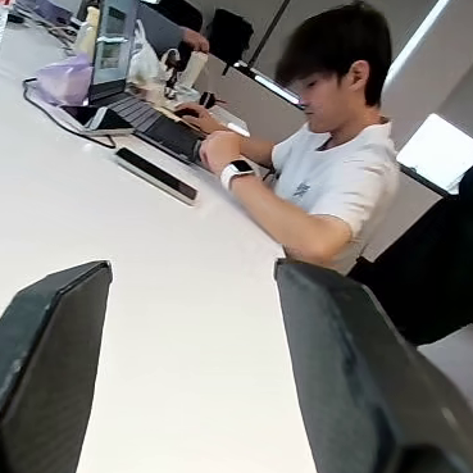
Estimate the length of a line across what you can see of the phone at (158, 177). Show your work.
Actual size ≈ 14.7 cm
Edges: (116, 152), (195, 199)
Apparent size = √((195 − 116)² + (199 − 152)²) = 92 px
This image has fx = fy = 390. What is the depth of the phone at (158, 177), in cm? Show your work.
Distance = focal length × actual size / apparent size = 390 × 14.7 / 92 = 62.3 cm
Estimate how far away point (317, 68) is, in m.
0.822
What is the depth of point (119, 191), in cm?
53.2
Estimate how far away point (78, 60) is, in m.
0.686
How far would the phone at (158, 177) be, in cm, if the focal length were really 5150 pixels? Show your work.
Distance = focal length × actual size / apparent size = 5150 × 14.7 / 92 = 822.9 cm
